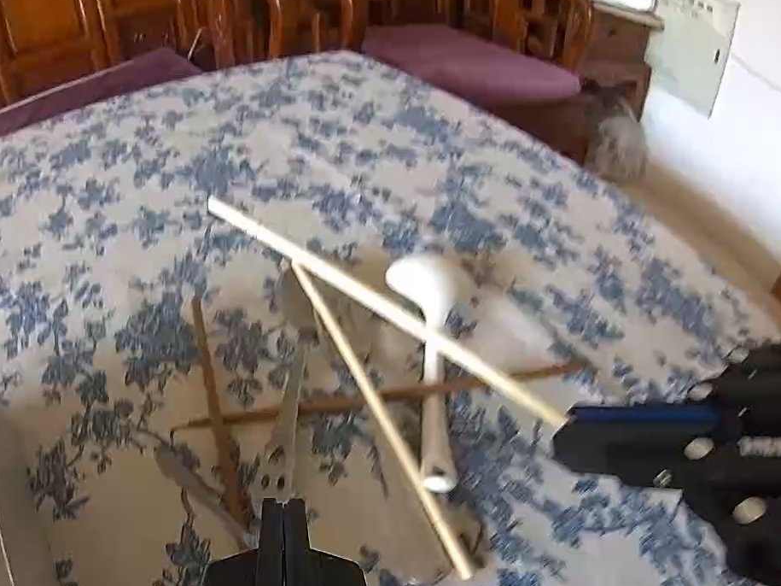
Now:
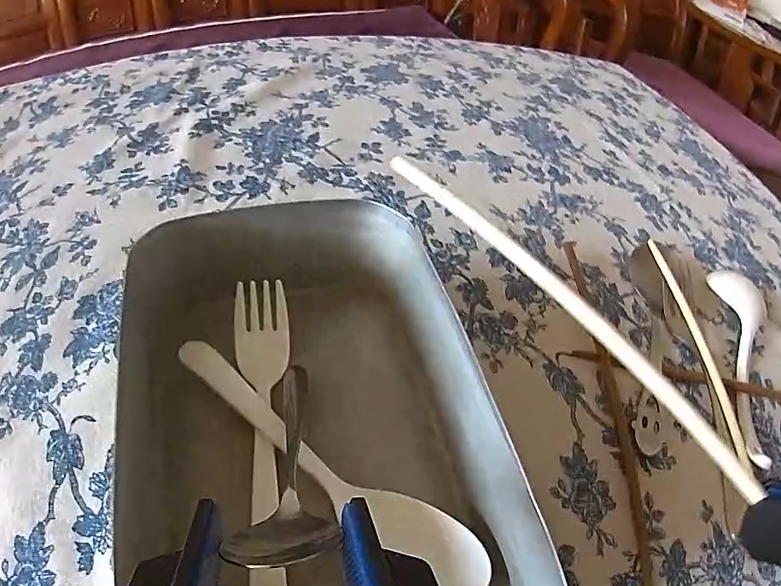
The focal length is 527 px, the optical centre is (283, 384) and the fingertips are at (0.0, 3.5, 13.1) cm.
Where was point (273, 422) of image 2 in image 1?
out of view
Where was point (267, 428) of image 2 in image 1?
out of view
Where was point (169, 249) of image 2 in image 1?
out of view
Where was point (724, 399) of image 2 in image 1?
[385, 417]
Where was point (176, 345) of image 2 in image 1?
out of view
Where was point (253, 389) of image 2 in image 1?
out of view
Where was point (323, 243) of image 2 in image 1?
out of view
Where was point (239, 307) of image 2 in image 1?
out of view
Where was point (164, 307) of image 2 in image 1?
out of view
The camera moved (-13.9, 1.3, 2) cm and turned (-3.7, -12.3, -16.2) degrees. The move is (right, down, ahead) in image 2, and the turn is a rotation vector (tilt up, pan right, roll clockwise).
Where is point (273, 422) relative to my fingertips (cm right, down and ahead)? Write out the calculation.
Same point in image 1: out of view, so can't triangulate
Depth by eye ≈ 21.2 cm
Right of the camera = (x − centre x) × depth / focal length = (273 − 283) × 21.2 / 527 = -0.4 cm
Down from the camera = (y − centre y) × depth / focal length = (422 − 384) × 21.2 / 527 = 1.5 cm
Offset = (right, down, depth) − fingertips = (-0.4, 1.5, 21.2) − (0.0, 3.5, 13.1) = (-0.4, -2.0, 8.1) cm
Is that point where the fingertips would close? no
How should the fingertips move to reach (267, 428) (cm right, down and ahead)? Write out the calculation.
Same point in image 1: out of view, so can't triangulate
Depth by eye ≈ 21.1 cm
Right of the camera = (x − centre x) × depth / focal length = (267 − 283) × 21.1 / 527 = -0.6 cm
Down from the camera = (y − centre y) × depth / focal length = (428 − 384) × 21.1 / 527 = 1.8 cm
Offset = (right, down, depth) − fingertips = (-0.6, 1.8, 21.1) − (0.0, 3.5, 13.1) = (-0.6, -1.7, 8.0) cm
Is that point where the fingertips would close? no
